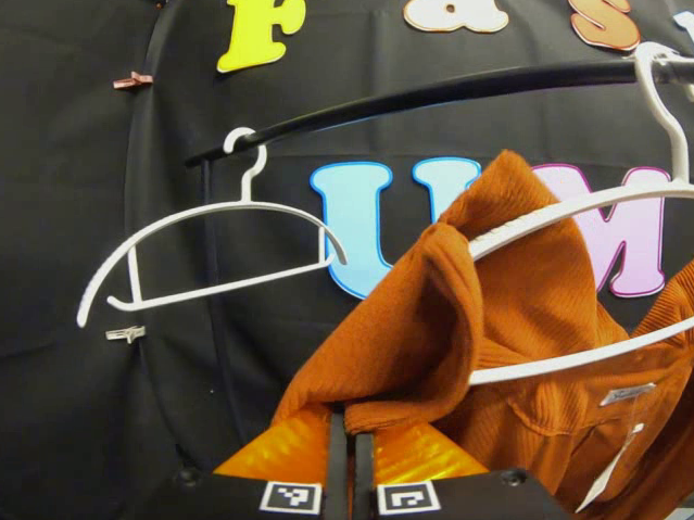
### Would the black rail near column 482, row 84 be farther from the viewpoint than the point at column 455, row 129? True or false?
False

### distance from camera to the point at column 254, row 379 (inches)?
30 in

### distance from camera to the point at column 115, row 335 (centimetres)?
70 cm

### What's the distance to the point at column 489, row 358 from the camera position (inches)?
6 in

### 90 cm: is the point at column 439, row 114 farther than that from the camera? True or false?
False

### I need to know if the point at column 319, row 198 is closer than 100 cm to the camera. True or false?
True

